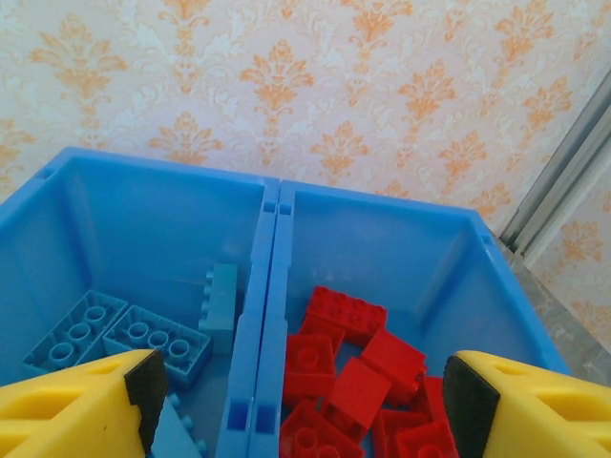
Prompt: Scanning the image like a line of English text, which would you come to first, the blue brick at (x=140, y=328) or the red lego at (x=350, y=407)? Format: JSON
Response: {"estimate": "the blue brick"}

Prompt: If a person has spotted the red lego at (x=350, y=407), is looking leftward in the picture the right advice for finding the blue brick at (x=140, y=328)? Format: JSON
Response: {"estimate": "yes"}

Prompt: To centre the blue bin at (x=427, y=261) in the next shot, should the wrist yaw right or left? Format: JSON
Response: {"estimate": "right"}

